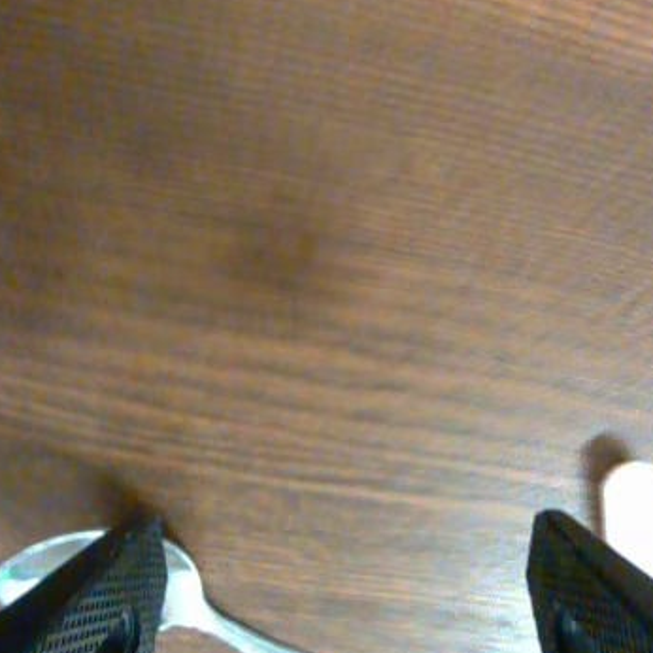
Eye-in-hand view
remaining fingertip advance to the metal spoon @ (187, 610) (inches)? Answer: 0.9
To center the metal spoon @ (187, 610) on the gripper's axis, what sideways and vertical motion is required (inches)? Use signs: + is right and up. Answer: [-1.4, -1.7]
